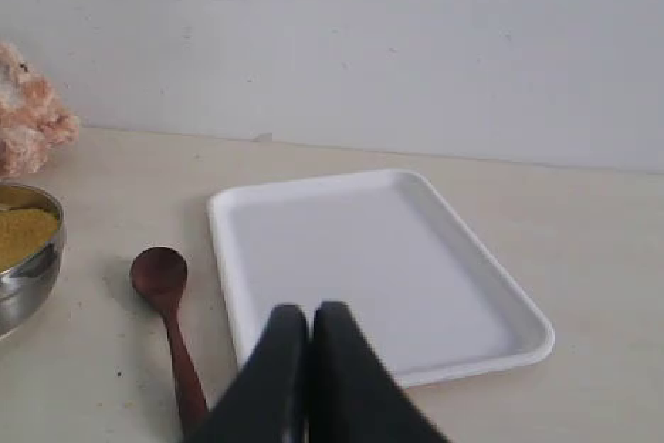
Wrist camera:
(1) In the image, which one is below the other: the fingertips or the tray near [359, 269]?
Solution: the fingertips
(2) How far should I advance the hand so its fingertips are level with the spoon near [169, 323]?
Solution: 0.295 meters
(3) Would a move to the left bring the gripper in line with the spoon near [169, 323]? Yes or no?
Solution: yes
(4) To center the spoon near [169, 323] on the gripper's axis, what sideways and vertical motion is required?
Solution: left: 0.091 meters, down: 0.185 meters
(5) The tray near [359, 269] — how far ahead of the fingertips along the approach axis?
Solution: 0.364 meters
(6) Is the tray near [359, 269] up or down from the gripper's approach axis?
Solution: down
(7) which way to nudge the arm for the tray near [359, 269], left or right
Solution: right
